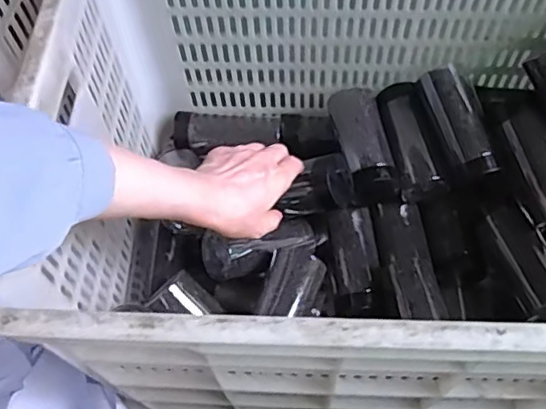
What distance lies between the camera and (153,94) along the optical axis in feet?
2.563

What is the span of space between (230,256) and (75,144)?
0.302 meters

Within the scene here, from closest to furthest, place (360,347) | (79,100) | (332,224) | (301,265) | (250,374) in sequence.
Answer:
1. (360,347)
2. (250,374)
3. (79,100)
4. (301,265)
5. (332,224)

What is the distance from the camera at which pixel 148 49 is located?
72.6 centimetres

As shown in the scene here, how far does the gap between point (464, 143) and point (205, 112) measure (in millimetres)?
350

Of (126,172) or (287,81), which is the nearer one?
(126,172)

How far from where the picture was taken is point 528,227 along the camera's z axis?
64.8 cm

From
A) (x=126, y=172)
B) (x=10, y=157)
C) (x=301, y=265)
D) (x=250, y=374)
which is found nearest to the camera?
(x=10, y=157)

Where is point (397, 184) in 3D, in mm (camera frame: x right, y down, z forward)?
(145, -23, 677)

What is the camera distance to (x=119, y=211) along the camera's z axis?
431mm

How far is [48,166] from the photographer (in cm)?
35.6

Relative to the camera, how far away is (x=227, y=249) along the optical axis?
0.661 metres

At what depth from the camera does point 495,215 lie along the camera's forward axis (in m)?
0.655

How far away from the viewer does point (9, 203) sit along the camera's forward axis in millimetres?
338

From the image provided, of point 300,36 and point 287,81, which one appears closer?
point 300,36

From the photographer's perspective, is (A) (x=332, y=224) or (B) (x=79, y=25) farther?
(A) (x=332, y=224)

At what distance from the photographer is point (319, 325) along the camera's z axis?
367mm

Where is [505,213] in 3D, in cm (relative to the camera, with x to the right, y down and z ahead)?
(26.4, 1.0, 65.7)

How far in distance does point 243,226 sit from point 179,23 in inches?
11.19

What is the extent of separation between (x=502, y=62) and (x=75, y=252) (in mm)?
535

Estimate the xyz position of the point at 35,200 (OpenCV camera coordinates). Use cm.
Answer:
(-14.0, -0.3, 35.2)

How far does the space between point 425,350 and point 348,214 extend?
0.372 metres

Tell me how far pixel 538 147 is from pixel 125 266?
0.481 meters
